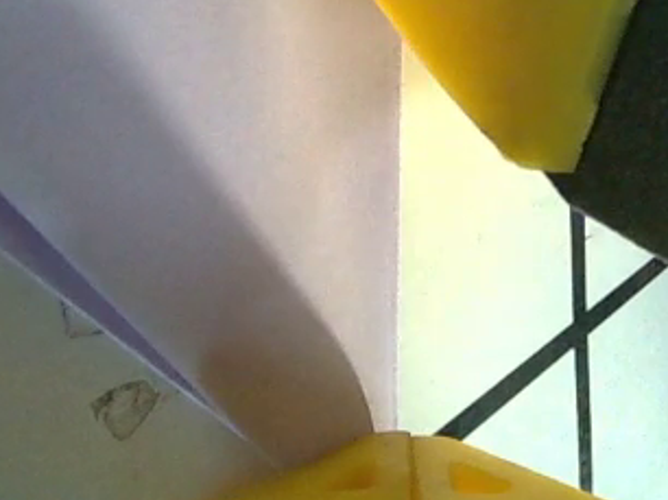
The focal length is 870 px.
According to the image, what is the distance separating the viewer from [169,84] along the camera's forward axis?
0.071 m

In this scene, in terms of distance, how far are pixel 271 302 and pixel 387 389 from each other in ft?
0.074

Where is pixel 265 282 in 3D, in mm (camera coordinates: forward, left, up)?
(83, 6, -3)

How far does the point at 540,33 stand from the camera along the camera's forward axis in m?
0.056

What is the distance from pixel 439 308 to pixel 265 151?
35 millimetres

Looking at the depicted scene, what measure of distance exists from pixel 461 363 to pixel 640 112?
0.057 metres

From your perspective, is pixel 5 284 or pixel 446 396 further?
pixel 446 396

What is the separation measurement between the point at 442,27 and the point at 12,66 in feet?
0.103

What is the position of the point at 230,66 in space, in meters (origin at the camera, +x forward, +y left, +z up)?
(0.075, 0.009, 0.016)

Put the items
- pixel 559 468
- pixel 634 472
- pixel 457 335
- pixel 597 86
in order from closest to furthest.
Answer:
pixel 597 86, pixel 457 335, pixel 559 468, pixel 634 472

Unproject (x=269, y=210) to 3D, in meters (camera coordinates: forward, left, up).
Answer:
(0.081, 0.006, 0.004)

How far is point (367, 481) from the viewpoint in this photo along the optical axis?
8.2cm

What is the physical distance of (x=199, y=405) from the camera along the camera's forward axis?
0.264 ft

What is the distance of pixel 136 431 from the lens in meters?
0.076

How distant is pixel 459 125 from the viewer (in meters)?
0.100

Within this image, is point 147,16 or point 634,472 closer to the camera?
point 147,16

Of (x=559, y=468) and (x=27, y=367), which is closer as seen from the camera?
(x=27, y=367)

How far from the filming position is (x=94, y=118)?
0.067 m

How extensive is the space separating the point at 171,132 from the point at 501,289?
5.6 cm

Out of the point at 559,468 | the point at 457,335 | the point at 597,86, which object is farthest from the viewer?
the point at 559,468

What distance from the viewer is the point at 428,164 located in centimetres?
9.7

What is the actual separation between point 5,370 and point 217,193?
0.073 feet

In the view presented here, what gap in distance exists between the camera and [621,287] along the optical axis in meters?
0.139
